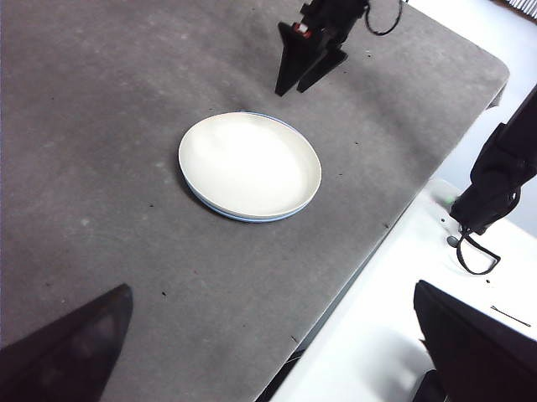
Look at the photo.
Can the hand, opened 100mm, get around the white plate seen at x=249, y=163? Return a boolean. false
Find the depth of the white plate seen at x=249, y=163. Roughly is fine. The camera is 22in from the white plate seen at x=249, y=163.
